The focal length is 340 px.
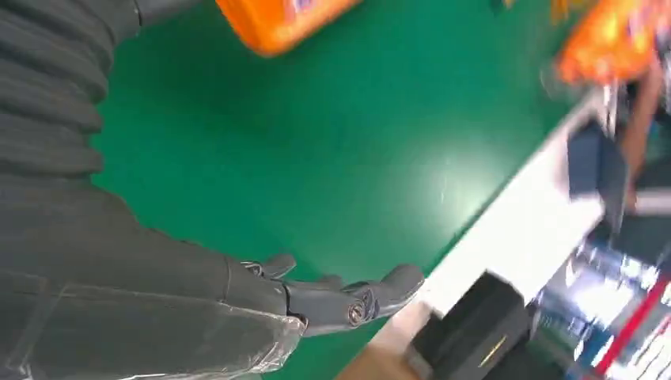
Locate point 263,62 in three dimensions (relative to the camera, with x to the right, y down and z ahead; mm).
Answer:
(-68, -124, 327)

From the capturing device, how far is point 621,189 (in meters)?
0.74

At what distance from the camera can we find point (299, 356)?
0.55m

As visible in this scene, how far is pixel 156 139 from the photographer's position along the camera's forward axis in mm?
302

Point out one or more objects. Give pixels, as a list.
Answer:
- orange bottle (277,20)

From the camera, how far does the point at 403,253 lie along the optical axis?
0.60m

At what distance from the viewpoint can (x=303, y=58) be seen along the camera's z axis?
34.7 centimetres

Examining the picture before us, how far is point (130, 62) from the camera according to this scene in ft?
0.88

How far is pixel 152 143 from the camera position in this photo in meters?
0.30

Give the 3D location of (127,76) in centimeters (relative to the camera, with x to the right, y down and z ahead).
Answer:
(-16.6, -9.2, 27.0)

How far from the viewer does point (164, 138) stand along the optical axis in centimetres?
30.6
